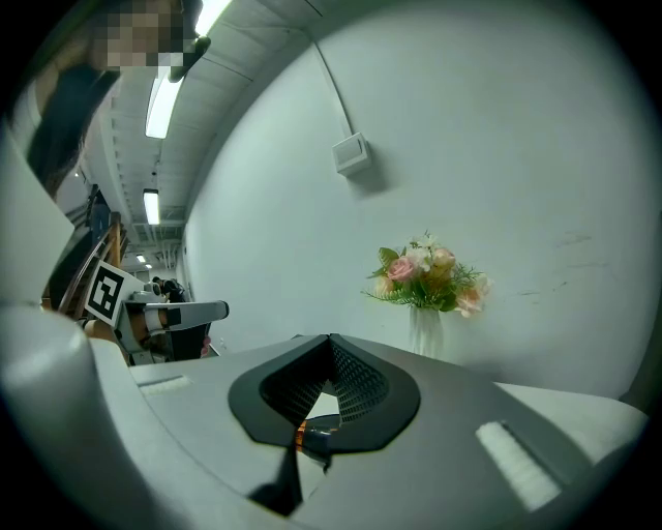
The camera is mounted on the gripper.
Find which of pixel [189, 227] and pixel [385, 339] lies farther from the camera. Use a full sentence. Between pixel [189, 227] and pixel [385, 339], the more distant from the lens is pixel [189, 227].
Can you tell me which is farther away, pixel [429, 294] or pixel [244, 185]? Use a full sentence. Comparing pixel [429, 294] with pixel [244, 185], the object at greater depth is pixel [244, 185].
Work out how far pixel [385, 339] is from pixel [244, 185]. Use a full sentence. Pixel [244, 185] lies at a distance from pixel [385, 339] of about 93.4 centimetres.
distance camera pixel [326, 196]
Use a full sentence. The scene depth at pixel [326, 196] is 43.8 centimetres.
Give me the depth of pixel [374, 240]. Use a full sentence. Pixel [374, 240] is at a depth of 36.9 centimetres.
What distance is pixel [293, 257] from the camera at? Use a full sentence. The image puts pixel [293, 257] at a depth of 54.4 centimetres.
How much is the distance from pixel [326, 196] to pixel [429, 294]? Use a full sentence. The direct distance between pixel [326, 196] and pixel [429, 294] works out to 36.8 centimetres.
